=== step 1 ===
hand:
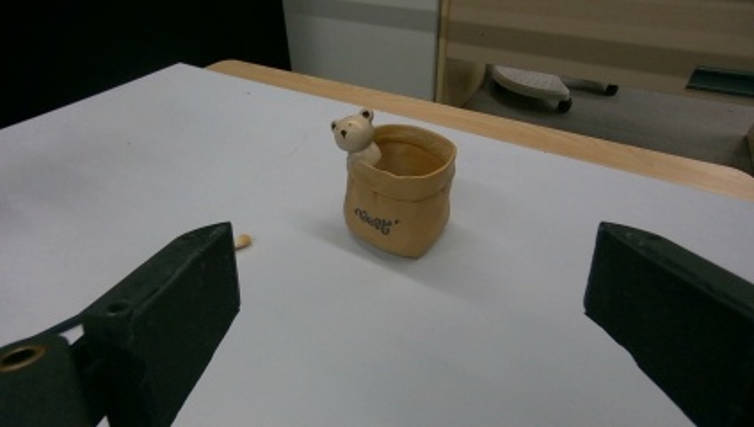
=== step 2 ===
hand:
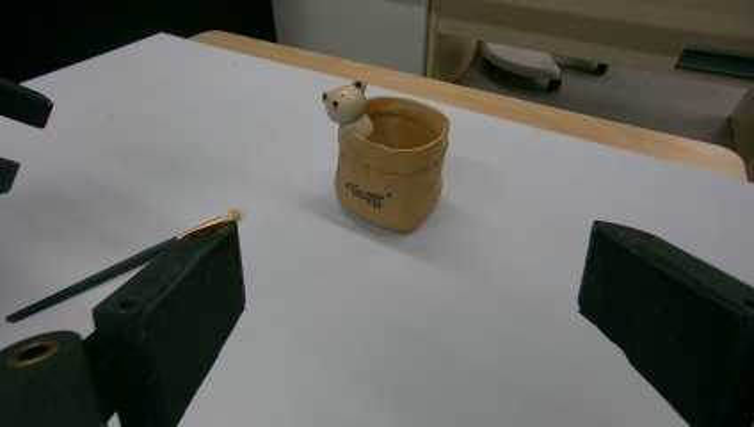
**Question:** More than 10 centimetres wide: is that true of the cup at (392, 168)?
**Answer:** No

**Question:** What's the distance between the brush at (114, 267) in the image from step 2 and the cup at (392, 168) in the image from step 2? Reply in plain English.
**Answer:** Looks like 21 centimetres.

